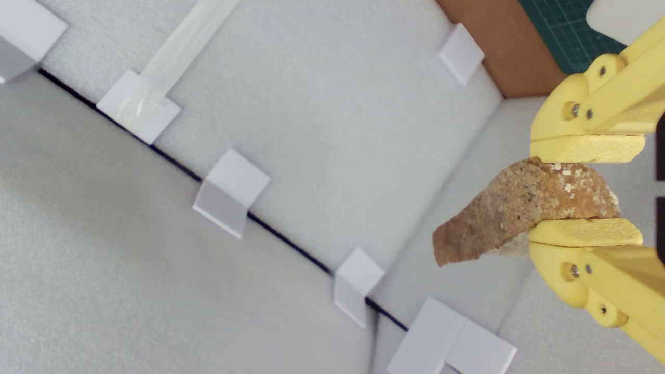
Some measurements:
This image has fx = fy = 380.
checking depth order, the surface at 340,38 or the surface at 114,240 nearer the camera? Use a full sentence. Measured from the camera, the closer of the surface at 340,38 and the surface at 114,240 is the surface at 114,240.
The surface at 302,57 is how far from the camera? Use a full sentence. The distance between the lens and the surface at 302,57 is 54.3 cm.
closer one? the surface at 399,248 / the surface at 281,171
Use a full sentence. Comparing the surface at 399,248 and the surface at 281,171, the smaller distance from the camera belongs to the surface at 281,171.
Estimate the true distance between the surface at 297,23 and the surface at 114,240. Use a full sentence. A string stretched from the surface at 297,23 to the surface at 114,240 would measure 36.1 cm.
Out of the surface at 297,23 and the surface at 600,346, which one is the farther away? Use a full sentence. In this photo, of the surface at 297,23 and the surface at 600,346, the more distant one is the surface at 297,23.
